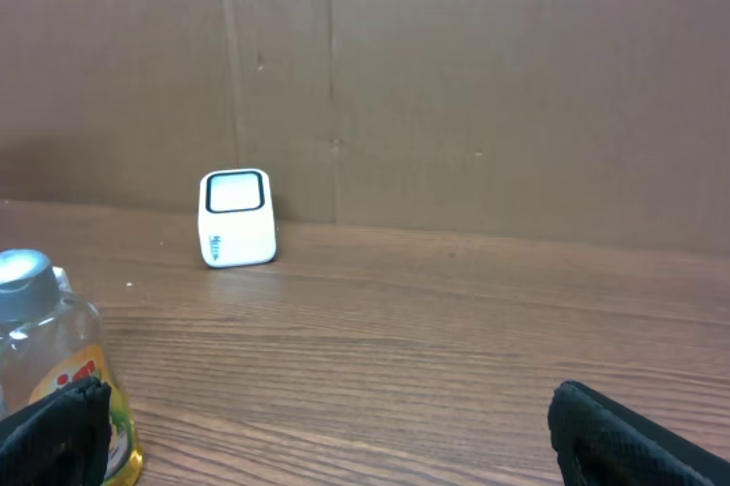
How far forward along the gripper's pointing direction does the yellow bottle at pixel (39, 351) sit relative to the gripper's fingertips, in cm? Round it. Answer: 10
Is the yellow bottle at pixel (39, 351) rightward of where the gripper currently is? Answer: nope
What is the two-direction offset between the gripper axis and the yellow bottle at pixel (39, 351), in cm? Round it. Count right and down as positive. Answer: (-15, 7)
